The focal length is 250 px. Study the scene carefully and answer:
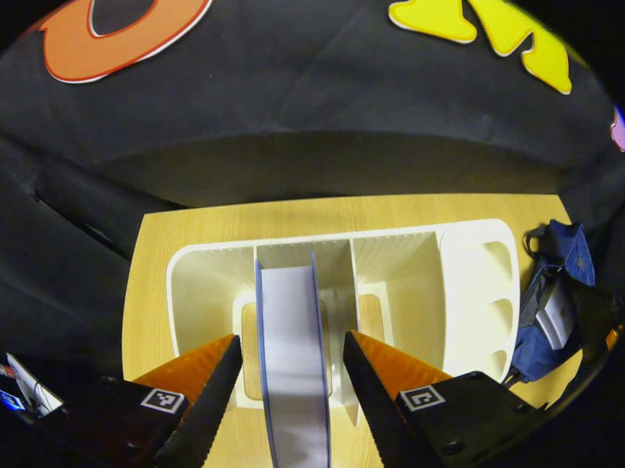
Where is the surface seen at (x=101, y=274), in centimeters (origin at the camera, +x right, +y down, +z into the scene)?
(-61.3, 13.6, 49.4)

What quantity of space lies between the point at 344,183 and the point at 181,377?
1.206 ft

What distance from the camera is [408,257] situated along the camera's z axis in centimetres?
25.3

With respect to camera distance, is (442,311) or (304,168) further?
(304,168)

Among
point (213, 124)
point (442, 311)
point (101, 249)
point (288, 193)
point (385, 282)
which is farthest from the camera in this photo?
point (101, 249)

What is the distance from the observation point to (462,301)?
0.598ft

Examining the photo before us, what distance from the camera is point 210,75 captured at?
0.615ft

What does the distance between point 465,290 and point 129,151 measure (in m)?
0.46

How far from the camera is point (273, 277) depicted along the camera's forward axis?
13.4 centimetres

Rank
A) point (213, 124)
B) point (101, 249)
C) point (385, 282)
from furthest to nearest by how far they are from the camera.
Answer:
point (101, 249)
point (385, 282)
point (213, 124)

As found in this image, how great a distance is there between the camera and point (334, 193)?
1.367ft

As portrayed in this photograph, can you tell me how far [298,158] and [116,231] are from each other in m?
0.55

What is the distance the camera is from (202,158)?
11.82 inches

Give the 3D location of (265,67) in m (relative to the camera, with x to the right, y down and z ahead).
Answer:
(-0.045, -0.197, 0.191)

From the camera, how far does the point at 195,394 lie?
2.61 inches

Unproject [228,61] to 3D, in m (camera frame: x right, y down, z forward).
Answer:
(-0.082, -0.203, 0.175)

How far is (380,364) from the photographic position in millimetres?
98

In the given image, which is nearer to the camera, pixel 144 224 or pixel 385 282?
pixel 385 282

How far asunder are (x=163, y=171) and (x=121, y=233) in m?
0.36

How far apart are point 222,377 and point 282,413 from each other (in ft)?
0.13

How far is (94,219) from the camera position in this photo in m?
0.42

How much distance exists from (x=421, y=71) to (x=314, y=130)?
16.1 cm

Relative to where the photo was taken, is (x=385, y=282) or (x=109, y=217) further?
(x=109, y=217)
